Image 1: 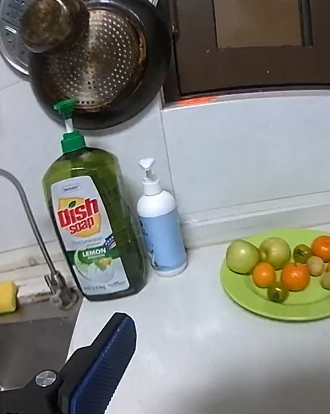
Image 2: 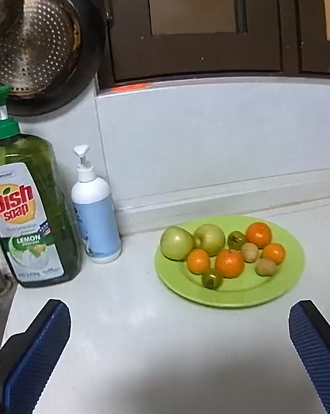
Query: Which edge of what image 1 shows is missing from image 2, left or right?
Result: Left
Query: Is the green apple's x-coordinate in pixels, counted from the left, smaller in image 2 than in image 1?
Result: Yes
